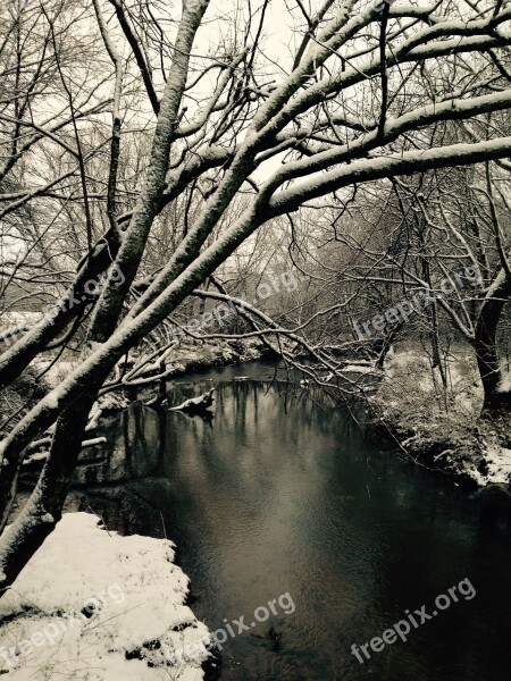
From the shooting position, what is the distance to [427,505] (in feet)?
31.5

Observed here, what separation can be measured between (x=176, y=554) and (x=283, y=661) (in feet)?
9.71

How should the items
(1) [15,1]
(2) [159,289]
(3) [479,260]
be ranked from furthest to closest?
(3) [479,260]
(1) [15,1]
(2) [159,289]

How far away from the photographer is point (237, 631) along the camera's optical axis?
6227 mm

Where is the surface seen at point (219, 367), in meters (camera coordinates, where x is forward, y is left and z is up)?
(25.31, 2.14, -1.59)

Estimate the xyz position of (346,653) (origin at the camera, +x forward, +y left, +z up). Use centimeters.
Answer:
(596, -129, -440)

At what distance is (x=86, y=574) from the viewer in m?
6.73

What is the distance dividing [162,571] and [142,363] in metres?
4.61

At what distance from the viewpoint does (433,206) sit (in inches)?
398

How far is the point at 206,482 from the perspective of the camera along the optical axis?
436 inches

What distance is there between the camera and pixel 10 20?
4.20 meters

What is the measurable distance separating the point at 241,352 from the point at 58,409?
85.9 ft

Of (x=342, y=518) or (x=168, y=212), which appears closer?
(x=342, y=518)

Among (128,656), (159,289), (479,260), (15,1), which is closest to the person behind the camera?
(159,289)

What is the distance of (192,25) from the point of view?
2.67 m

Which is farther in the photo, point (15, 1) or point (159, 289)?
point (15, 1)

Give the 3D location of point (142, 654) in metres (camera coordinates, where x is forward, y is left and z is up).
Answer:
(5.31, 1.42, -3.93)

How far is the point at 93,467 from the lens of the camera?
12.0m

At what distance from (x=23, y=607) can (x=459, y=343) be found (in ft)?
64.9

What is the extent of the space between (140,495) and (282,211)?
968 centimetres

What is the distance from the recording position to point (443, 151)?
2.32 m

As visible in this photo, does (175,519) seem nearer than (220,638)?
No

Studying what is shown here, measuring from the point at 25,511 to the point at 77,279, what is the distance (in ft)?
6.05
